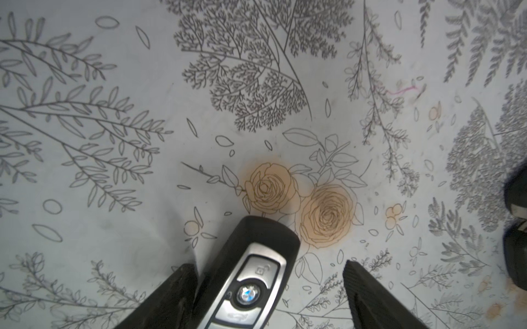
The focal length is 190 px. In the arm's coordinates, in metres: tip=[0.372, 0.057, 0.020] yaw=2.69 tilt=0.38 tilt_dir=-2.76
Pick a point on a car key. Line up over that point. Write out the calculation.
Car key: pixel (251, 284)
Where the gripper would land: (266, 270)
Error right in the picture ≈ -0.010 m
Error up in the picture ≈ 0.003 m
Picture right, in the arm's axes = (cos(yaw), sin(yaw)) = (cos(2.69), sin(2.69)) = (-0.900, 0.436)
Picture up, in the arm's axes = (-sin(yaw), cos(yaw)) = (-0.436, -0.900)
Move = error right * picture right + error up * picture up = -0.010 * (-0.900, 0.436) + 0.003 * (-0.436, -0.900) = (0.008, -0.007) m
Target = tip + move = (0.372, 0.057) + (0.008, -0.007) = (0.380, 0.050) m
Length of the move = sqrt(0.008^2 + (-0.007)^2) = 0.011 m
Lined up before the move (within 0.02 m)? 0.011 < 0.02, so yes
